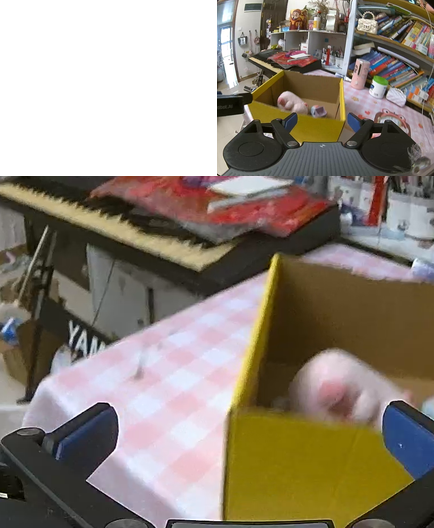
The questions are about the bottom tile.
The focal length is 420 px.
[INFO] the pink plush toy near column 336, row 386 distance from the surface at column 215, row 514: 12.8 centimetres
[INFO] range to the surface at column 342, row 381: 30.2 centimetres
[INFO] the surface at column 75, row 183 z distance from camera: 96.2 centimetres
